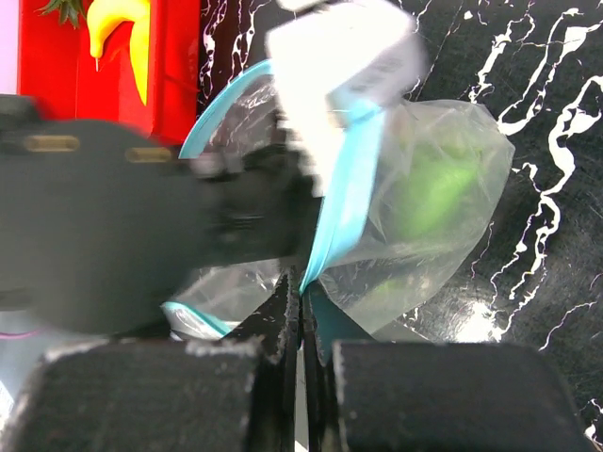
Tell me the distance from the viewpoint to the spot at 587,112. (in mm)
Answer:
260
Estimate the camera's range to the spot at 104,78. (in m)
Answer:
0.536
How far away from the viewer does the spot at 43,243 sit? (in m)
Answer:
0.095
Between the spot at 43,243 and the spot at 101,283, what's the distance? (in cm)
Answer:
1.8
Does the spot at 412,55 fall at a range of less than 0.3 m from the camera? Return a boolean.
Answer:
true
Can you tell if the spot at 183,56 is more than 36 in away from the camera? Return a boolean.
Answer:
false
